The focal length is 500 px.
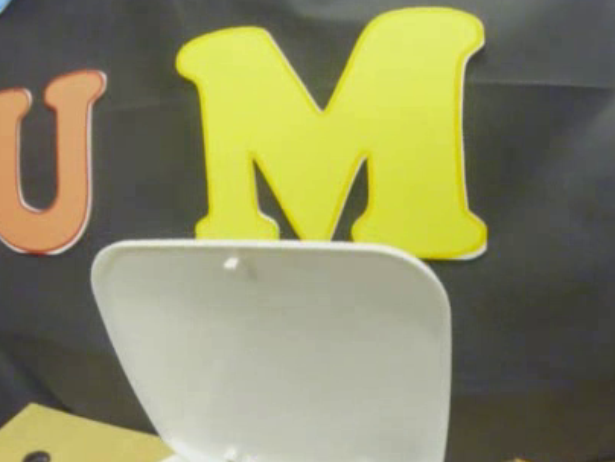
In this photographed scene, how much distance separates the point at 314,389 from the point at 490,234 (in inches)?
12.12

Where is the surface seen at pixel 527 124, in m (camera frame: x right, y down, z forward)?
(0.212, -0.124, 0.438)

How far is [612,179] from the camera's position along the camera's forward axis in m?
0.410

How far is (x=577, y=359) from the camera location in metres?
0.462

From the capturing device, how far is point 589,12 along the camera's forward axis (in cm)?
38.9

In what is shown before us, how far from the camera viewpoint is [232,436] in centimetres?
27.7

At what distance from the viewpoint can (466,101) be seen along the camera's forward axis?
455mm

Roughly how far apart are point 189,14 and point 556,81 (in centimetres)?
43.4

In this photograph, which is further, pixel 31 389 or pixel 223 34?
pixel 31 389

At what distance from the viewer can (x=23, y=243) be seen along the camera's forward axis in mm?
686

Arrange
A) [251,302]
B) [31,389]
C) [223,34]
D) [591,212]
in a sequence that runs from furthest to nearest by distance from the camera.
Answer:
[31,389] → [223,34] → [591,212] → [251,302]

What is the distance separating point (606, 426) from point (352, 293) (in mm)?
508

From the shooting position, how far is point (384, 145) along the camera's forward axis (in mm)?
493

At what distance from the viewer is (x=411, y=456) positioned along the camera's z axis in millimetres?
244

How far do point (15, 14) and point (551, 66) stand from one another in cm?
81.6

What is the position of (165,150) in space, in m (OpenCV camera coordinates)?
(-0.178, -0.114, 0.580)

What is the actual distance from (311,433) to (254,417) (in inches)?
1.35

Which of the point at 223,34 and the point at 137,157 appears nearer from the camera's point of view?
the point at 223,34

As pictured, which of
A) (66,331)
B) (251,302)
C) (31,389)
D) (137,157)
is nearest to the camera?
(251,302)

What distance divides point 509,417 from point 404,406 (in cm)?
37.4

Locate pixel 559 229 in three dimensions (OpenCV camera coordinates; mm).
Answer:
(250, -5, 443)

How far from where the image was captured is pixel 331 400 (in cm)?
24.2

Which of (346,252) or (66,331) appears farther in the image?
(66,331)
